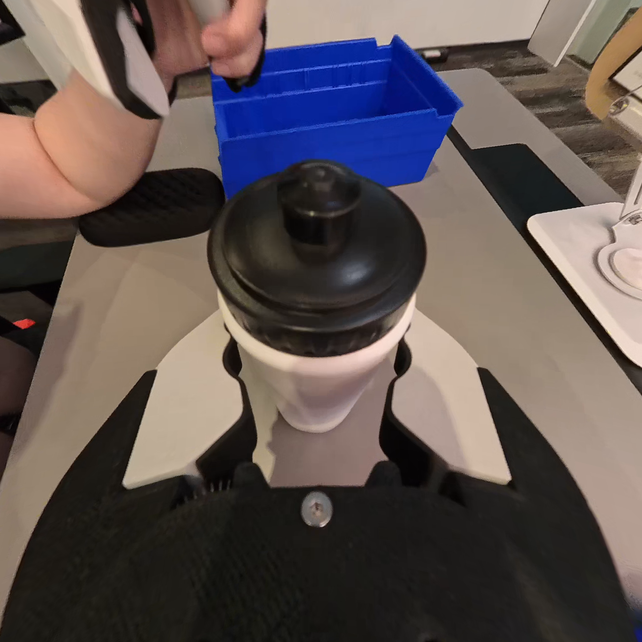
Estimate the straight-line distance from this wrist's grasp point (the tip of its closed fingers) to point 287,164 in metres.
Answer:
0.257

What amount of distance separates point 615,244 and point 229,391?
0.483 meters

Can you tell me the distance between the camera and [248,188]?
83 mm

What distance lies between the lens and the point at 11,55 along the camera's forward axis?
177.8cm

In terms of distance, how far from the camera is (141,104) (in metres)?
0.108

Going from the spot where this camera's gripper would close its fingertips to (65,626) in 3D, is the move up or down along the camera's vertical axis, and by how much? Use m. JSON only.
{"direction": "down", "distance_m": 0.050}

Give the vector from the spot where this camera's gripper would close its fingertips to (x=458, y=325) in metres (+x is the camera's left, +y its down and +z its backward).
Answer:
(-0.152, 0.011, -0.148)

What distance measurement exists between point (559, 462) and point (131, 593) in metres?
0.087

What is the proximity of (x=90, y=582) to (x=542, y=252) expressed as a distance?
456mm

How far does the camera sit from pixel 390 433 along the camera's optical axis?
0.073m

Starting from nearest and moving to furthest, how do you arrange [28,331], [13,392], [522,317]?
[522,317]
[13,392]
[28,331]

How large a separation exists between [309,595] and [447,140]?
1.905 ft

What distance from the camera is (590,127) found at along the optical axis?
1.824 metres

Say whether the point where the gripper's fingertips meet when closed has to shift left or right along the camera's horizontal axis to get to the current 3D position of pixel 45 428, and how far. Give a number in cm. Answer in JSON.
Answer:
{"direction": "left", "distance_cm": 25.0}

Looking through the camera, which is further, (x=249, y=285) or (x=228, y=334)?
(x=228, y=334)

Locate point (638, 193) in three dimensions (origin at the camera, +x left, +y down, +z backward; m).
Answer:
(-0.360, -0.144, -0.305)

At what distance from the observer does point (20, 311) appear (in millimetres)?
1120

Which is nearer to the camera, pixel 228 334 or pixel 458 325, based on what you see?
pixel 228 334

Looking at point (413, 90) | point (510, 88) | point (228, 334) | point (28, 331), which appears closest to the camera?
point (228, 334)

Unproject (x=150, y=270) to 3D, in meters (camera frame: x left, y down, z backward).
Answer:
(0.209, -0.063, -0.331)

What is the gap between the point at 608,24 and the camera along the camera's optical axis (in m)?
2.139

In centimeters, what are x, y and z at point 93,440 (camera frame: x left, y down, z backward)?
(5.6, 2.9, -6.6)

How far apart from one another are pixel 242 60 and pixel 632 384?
1.411 feet

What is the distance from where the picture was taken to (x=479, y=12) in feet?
7.117

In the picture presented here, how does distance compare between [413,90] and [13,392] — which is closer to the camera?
[13,392]

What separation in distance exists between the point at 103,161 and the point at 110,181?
27 mm

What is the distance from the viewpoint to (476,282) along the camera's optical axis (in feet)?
1.050
